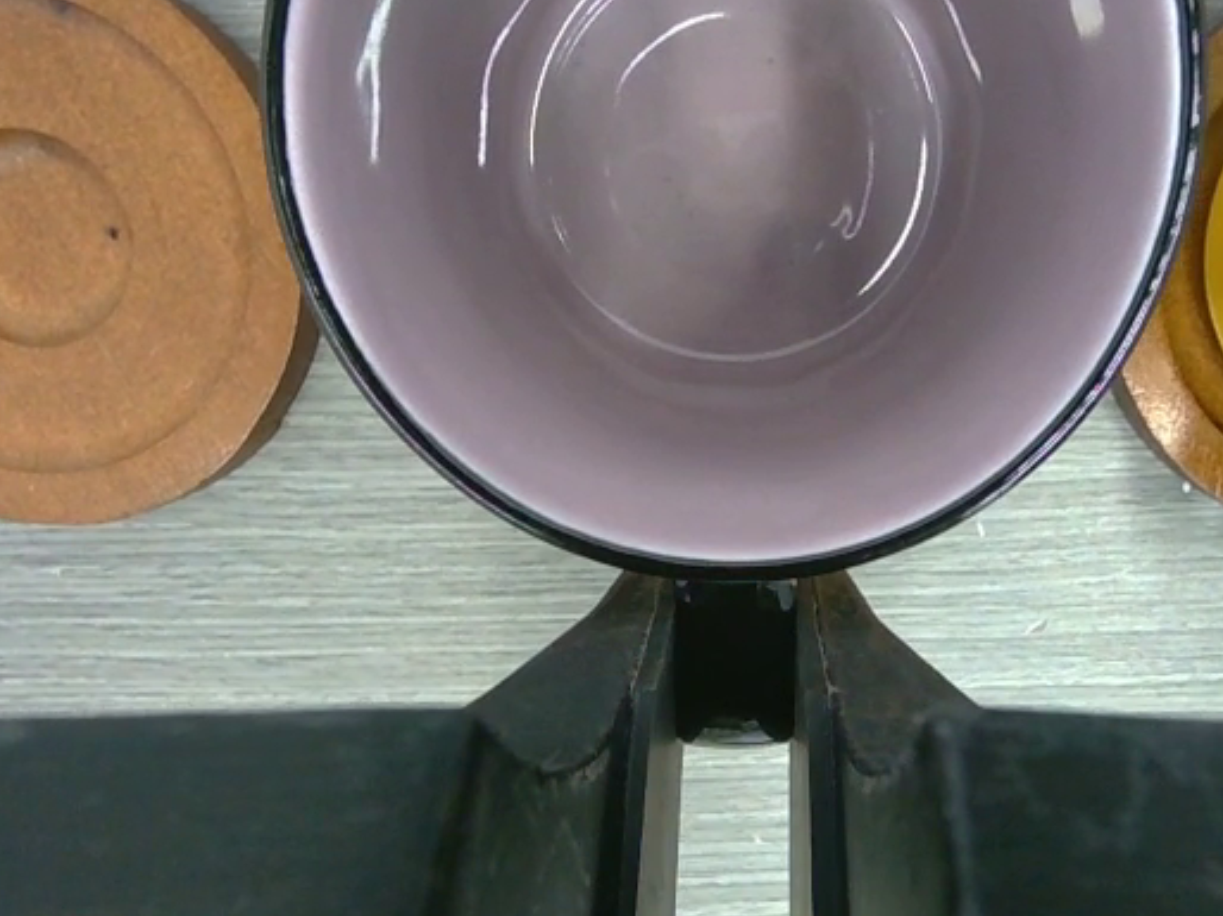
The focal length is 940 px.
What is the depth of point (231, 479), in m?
0.193
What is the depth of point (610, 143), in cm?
12.1
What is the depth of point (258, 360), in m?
0.177
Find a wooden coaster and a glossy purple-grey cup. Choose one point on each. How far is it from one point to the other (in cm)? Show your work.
Wooden coaster: pixel (148, 334), depth ≈ 17.8 cm
Glossy purple-grey cup: pixel (734, 215), depth ≈ 12.3 cm
Gap in the image plane ≈ 11.4 cm
Depth gap = 17.8 - 12.3 = 5.5 cm
Straight-line distance = √(gap in the image plane² + depth gap²) = √(11.4² + 5.5²) = 12.7 cm
